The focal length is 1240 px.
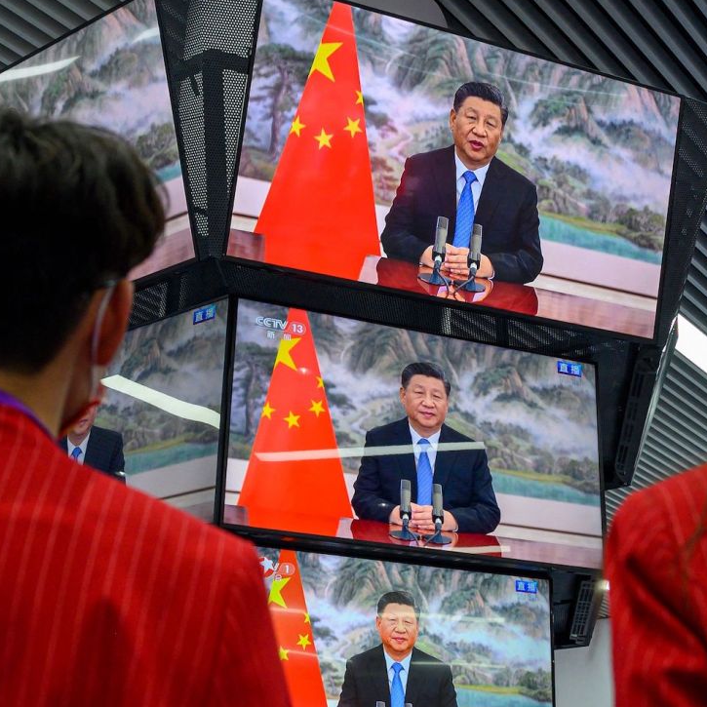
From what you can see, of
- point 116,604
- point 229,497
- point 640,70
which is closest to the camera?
point 116,604

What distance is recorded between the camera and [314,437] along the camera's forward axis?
4.52 m

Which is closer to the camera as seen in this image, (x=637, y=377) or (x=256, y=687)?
(x=256, y=687)

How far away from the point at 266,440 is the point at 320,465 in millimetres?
223

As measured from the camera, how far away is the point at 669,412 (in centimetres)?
1163

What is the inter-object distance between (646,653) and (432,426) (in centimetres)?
370

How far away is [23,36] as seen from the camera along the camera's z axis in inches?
283

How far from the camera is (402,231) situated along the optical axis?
15.7 ft

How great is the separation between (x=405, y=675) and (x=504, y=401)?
1.16m

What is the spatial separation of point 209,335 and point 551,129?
170 cm

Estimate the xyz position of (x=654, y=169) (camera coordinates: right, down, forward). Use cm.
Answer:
(129, -79, 531)

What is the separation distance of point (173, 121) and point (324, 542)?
162 cm

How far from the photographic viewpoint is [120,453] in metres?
4.70

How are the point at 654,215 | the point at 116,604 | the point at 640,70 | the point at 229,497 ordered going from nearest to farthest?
the point at 116,604 → the point at 229,497 → the point at 654,215 → the point at 640,70

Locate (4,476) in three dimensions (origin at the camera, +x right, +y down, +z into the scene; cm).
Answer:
(-31, 11, 110)

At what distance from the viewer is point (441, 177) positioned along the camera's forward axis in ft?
16.0

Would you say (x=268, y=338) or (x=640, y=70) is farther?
(x=640, y=70)

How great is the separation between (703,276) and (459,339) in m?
5.00

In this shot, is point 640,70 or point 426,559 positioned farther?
point 640,70

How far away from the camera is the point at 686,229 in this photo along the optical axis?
17.5ft

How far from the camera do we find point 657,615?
1063 mm

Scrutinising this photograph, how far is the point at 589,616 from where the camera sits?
198 inches

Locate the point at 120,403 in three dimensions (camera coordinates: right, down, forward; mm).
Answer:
(-893, 191, 4795)
